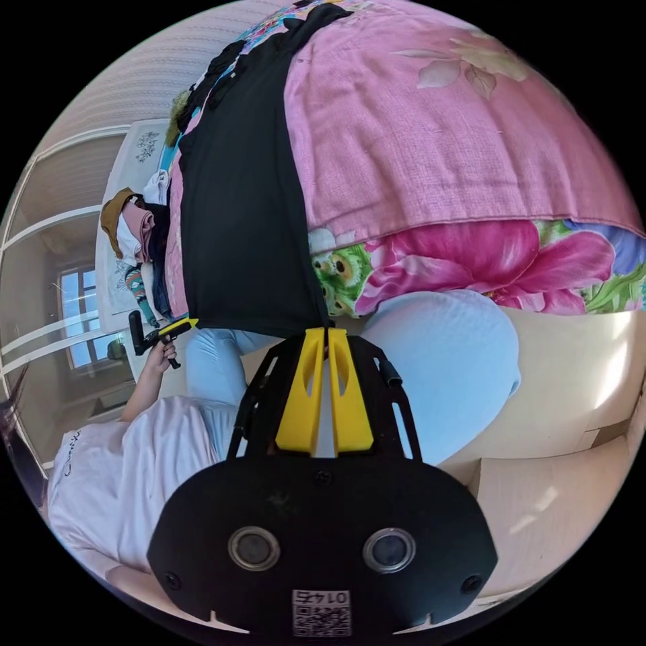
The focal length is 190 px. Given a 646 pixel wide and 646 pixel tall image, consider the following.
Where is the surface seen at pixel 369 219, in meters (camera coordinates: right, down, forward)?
(0.031, -0.077, 0.116)

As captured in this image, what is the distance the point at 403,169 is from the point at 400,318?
10.4cm

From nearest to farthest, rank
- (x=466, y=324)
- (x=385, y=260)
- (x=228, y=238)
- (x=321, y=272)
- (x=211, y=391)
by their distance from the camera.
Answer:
(x=466, y=324) < (x=385, y=260) < (x=321, y=272) < (x=228, y=238) < (x=211, y=391)

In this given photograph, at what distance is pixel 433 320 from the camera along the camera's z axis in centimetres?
11.8

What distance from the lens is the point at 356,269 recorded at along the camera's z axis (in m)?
0.15

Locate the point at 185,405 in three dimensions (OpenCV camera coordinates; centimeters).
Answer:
(-24.6, 13.2, 26.5)

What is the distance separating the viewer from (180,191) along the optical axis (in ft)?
1.22

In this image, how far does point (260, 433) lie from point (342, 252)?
0.14 metres

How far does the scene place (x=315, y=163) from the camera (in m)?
0.12

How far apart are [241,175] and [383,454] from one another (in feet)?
0.93

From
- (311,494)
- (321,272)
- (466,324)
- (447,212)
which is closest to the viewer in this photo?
(311,494)

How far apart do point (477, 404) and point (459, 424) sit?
17 mm

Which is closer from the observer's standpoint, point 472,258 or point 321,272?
point 472,258

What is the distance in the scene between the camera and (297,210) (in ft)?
0.45

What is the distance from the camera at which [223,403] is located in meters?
0.36

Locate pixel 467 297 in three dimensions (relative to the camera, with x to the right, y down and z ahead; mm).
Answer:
(107, -24, 117)

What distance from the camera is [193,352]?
0.46 m

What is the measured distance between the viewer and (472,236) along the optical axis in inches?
3.45

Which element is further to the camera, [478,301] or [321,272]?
[321,272]

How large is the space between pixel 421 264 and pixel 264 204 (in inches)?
6.27

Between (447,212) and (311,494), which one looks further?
(447,212)

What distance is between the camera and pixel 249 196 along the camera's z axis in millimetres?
171

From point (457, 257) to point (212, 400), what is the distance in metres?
0.48
